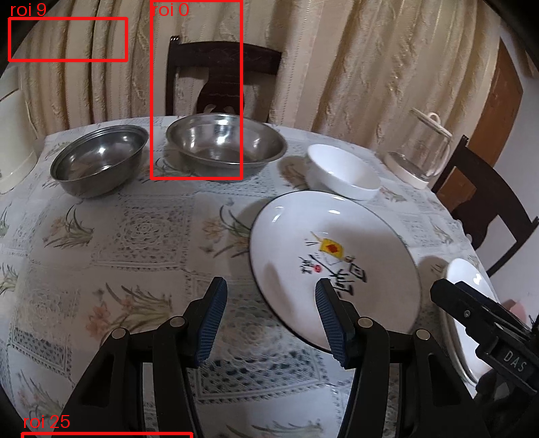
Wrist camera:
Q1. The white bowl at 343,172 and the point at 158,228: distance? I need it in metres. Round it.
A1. 0.27 metres

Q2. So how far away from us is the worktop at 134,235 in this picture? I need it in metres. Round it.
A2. 0.17 metres

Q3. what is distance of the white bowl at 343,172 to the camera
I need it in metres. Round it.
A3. 0.30 metres

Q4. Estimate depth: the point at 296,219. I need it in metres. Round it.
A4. 0.21 metres

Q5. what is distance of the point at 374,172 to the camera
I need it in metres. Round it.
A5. 0.27 metres

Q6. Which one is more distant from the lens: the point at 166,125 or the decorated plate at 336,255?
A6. the point at 166,125

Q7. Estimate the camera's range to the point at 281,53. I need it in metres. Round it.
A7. 0.43 metres

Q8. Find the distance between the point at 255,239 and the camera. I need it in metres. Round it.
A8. 0.16 metres

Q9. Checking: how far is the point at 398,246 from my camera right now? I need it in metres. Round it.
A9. 0.20 metres

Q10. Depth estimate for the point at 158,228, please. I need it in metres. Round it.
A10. 0.18 metres

